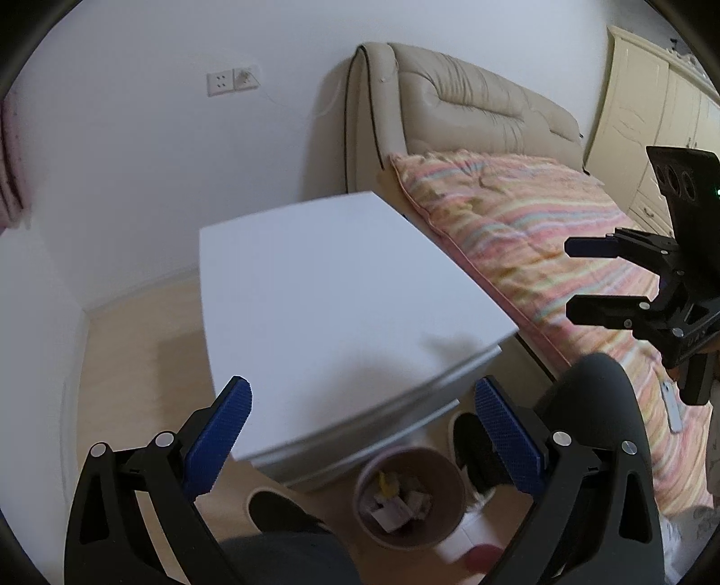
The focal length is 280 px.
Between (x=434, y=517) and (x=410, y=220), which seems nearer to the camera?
(x=434, y=517)

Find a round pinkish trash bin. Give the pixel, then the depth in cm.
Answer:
(452,484), 43.9 cm

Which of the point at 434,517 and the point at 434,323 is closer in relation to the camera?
the point at 434,323

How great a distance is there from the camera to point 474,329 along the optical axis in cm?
30.9

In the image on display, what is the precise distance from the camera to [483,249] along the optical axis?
574 millimetres

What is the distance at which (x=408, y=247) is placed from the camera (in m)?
0.408

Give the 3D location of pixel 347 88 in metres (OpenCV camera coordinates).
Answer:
(-0.055, -0.762, 0.756)

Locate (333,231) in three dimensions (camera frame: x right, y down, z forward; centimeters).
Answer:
(-4.6, -11.7, 42.5)

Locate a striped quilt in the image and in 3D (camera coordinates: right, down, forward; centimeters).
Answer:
(518, 225), at (38.1, -19.4, 58.3)

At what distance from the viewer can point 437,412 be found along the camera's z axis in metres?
0.449

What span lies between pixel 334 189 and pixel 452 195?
21.89 inches

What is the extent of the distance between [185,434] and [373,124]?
2.919ft

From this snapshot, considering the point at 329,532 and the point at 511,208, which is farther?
the point at 511,208

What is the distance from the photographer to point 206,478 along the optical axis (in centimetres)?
6.5

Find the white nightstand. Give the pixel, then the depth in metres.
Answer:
(338, 293), 0.331 metres

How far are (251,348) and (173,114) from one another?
0.861 meters

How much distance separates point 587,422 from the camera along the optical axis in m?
0.237

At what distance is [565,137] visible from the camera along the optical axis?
3.467ft

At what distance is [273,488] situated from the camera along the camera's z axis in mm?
538

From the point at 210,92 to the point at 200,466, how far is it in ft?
3.229
